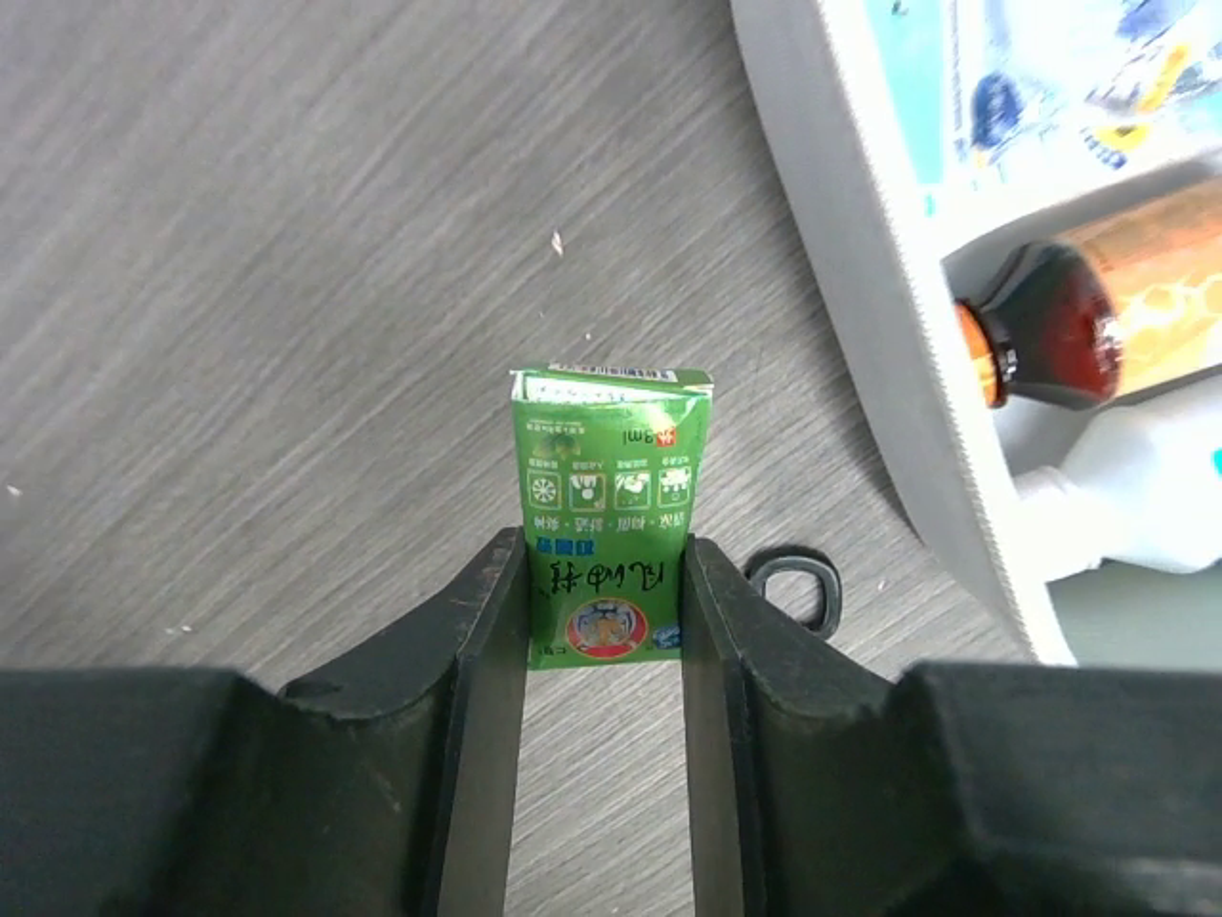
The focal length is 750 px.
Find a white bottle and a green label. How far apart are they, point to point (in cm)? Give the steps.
White bottle: at (1135, 491), depth ~ 18.1 cm
Green label: at (608, 438), depth ~ 12.4 cm
Offset in the image plane ~ 12.9 cm
Depth offset = 18.1 - 12.4 = 5.7 cm
Total distance = sqrt(offset in the image plane**2 + depth offset**2) = sqrt(12.9**2 + 5.7**2) = 14.1 cm
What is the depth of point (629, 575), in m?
0.135
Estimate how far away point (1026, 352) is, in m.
0.175
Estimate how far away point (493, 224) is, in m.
0.218
